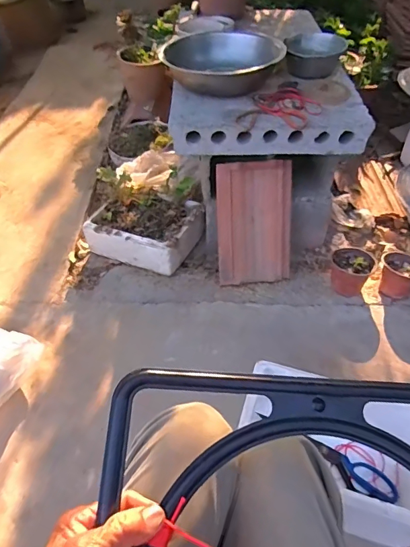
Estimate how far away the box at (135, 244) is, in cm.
129.7
